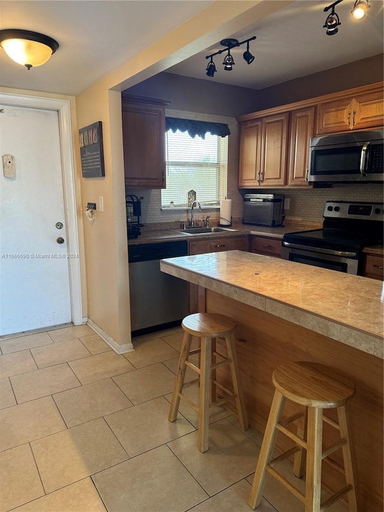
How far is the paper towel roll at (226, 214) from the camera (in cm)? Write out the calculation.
Edges: (225, 198), (225, 226)
Actual size: about 33.2 cm
Size in the image = 226 - 198 = 28 px
Focal length: about 350 px
Depth = focal length * actual size / size in the image = 350 * 33.2 / 28 = 415.0 cm
